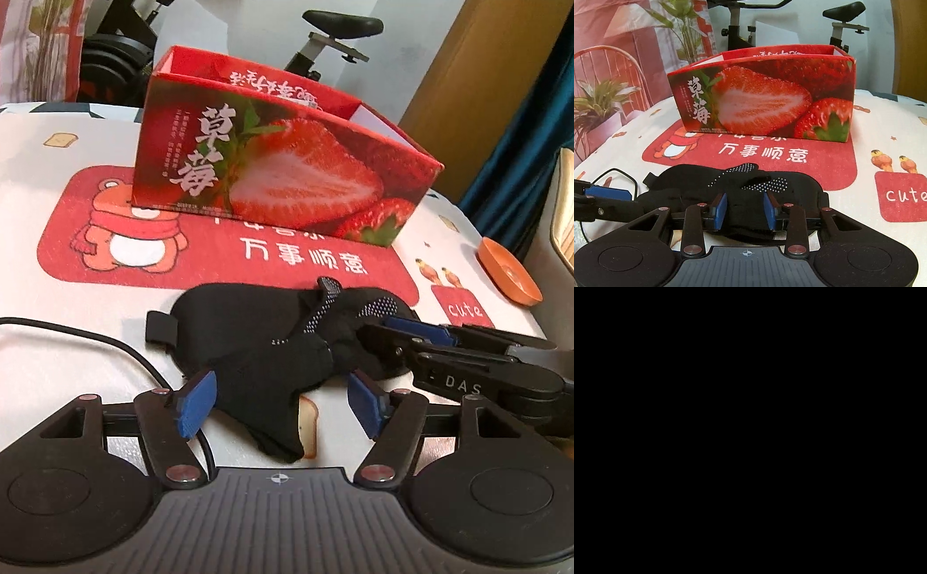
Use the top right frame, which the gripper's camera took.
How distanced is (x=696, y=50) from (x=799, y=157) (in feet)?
2.535

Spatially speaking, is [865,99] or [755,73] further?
[865,99]

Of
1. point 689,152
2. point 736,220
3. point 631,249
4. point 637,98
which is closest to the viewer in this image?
point 631,249

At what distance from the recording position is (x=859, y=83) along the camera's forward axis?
101.1cm

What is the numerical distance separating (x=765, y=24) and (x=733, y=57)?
25.74 inches

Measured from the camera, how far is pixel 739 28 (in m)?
0.892

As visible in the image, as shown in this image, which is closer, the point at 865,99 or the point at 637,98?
the point at 865,99

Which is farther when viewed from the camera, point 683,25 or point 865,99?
point 683,25

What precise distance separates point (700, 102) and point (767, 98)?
0.388 ft

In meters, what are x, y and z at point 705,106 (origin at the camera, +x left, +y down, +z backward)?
(0.077, -0.064, -0.293)

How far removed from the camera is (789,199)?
15.1cm

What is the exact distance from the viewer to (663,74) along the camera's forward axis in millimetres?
613

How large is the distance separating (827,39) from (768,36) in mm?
400

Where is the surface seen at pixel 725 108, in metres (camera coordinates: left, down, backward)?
(0.040, -0.057, -0.282)

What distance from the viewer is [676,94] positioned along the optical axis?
298mm

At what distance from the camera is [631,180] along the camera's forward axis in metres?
0.249

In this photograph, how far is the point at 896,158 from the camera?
19.2 centimetres

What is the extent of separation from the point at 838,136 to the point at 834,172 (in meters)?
0.068

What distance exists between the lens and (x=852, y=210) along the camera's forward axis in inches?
5.93

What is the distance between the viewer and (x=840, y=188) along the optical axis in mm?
177

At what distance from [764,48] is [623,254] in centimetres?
46.3

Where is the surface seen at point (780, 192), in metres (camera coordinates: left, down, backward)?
(-0.028, 0.044, -0.157)

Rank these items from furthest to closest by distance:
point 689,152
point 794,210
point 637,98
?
point 637,98 > point 689,152 > point 794,210
